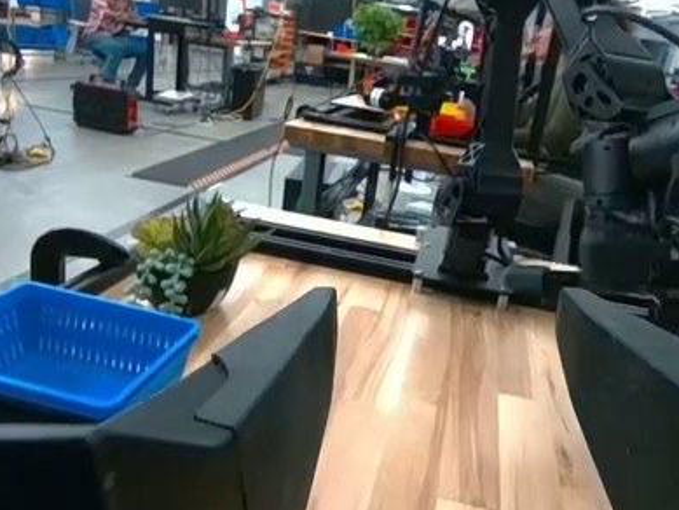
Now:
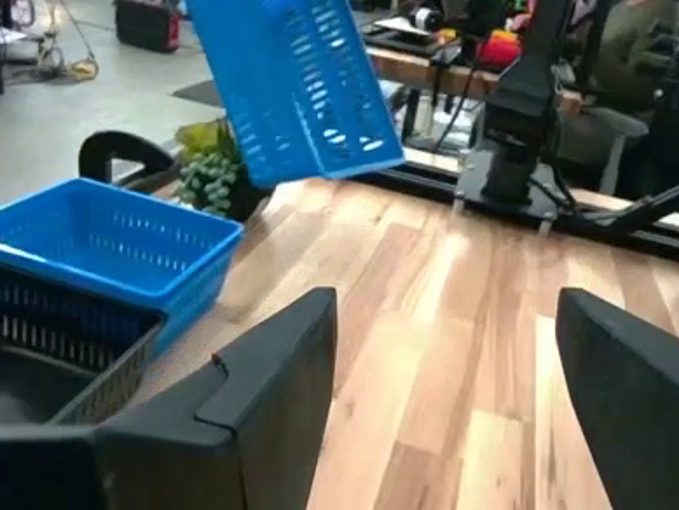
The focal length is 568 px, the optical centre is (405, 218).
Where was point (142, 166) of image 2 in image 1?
[97, 263]
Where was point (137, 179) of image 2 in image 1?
[91, 275]
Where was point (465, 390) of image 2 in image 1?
[429, 479]
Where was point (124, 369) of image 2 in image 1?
hidden
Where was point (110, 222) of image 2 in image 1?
[62, 328]
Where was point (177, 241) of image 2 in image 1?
[132, 343]
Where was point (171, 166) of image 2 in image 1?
[127, 261]
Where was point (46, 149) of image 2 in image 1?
out of view
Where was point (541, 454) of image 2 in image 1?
out of view
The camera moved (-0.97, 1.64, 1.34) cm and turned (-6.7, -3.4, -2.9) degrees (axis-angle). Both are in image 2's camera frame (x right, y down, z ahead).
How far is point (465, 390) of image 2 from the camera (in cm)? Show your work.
Same point in image 1: (429, 479)
Lens distortion: small
Without the rotation = (429, 479) rotated by (6.7, 3.4, 2.9) degrees = (450, 405)
Disparity in x = 450 − 465 = -15 px
Pixels from centre = 450 − 405 = 45 px
Depth = (focal length × move right − pixels from centre × move ahead) ÷ disparity = (568 × (-0.97) − 45 × 1.34) ÷ (-15) = (-550.96 − 60.3) ÷ (-15) = -611.26 ÷ (-15) = 40.8 cm
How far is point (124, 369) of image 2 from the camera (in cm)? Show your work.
Same point in image 1: hidden, so can't triangulate
Depth by eye ≈ 31.1 cm
